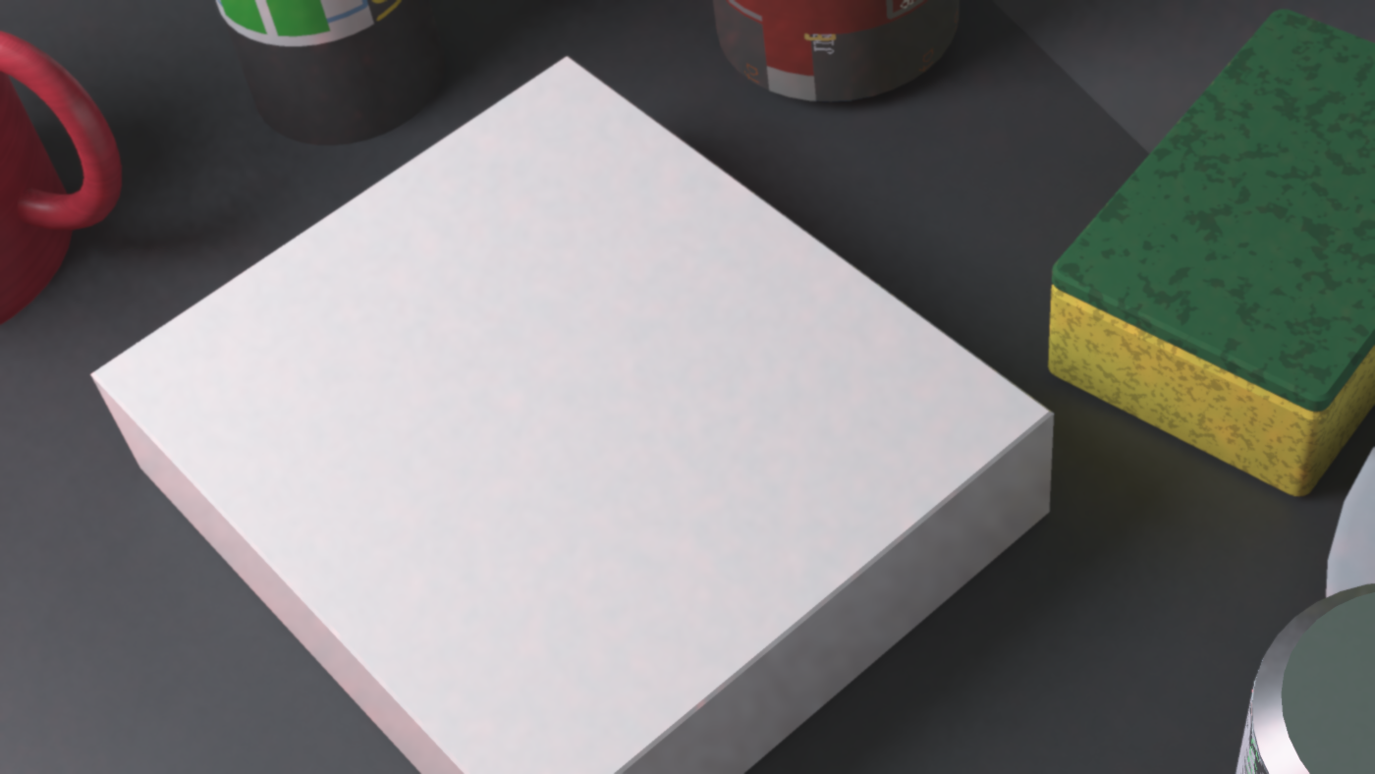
1. Distance of the sponge at pixel <1240, 263> from camera < 1000 millimeters?
yes
2. How far do you reckon the box at pixel <580, 449> is from the sponge at pixel <1240, 263>? [millimetres] Digits only.
166
3. How far does pixel <1221, 694> lie from the point of view of this shot? [millimetres] Digits only.
478
4. How far away from the viewer does the box at pixel <580, 449> sit? [millimetres] Digits only.
490
5. Can you tell how far pixel <842, 38> is from the camera? [millimetres] Digits only.
584
6. Looking at this photo, what's the depth of pixel <433, 490>? [millimetres] Digits only.
487
7. How distant is pixel <745, 196> from pixel <433, 490>? [millimetres] Digits only.
115
8. please estimate depth for pixel <682, 522>
[millimetres] Digits only.
474
